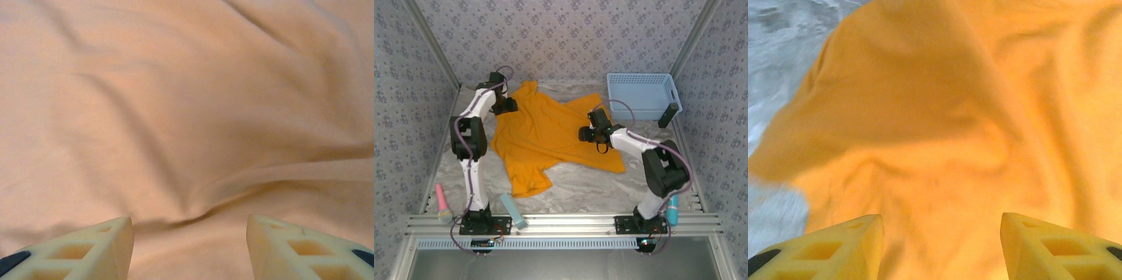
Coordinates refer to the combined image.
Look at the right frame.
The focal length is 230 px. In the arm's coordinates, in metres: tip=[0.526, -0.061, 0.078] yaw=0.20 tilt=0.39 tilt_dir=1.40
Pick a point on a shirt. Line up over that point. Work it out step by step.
Shirt: pixel (946, 116)
Going straight down, the gripper lands at: (928, 188)
Error right in the image ~ 0.011 m
Error up in the image ~ 0.045 m
Image right, in the arm's axes = (cos(yaw), sin(yaw)) = (cos(0.20), sin(0.20)) = (0.980, 0.199)
Image up, in the arm's axes = (-sin(yaw), cos(yaw)) = (-0.199, 0.980)
Move = error right * image right + error up * image up = 0.011 * (0.980, 0.199) + 0.045 * (-0.199, 0.980) = (0.002, 0.046) m
Goal = tip + move = (0.526, -0.061) + (0.002, 0.046) = (0.528, -0.015) m
Distance to move = sqrt(0.002**2 + 0.046**2) = 0.046 m
Already lined up (within 0.02 m)? 0.046 >= 0.02, so no
